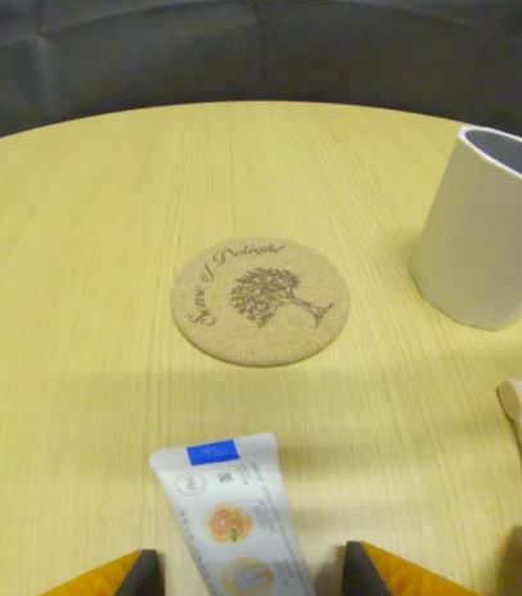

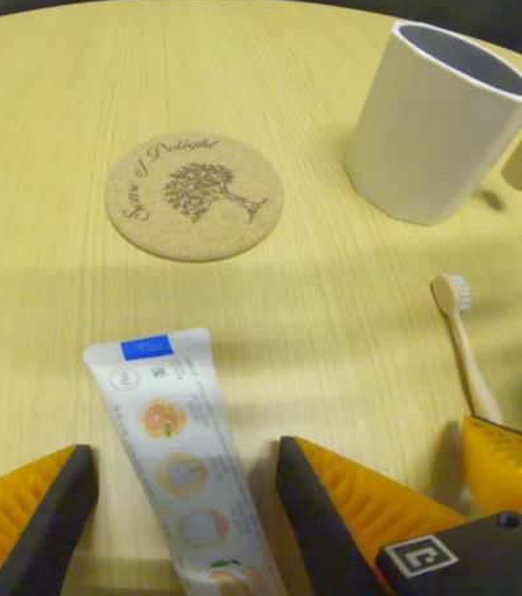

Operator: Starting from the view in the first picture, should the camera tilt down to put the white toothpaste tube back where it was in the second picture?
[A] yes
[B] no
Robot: A
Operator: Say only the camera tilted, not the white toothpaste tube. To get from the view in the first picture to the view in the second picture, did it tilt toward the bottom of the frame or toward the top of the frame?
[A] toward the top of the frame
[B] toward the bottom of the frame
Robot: B
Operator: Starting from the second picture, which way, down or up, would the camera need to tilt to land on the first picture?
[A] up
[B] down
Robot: A
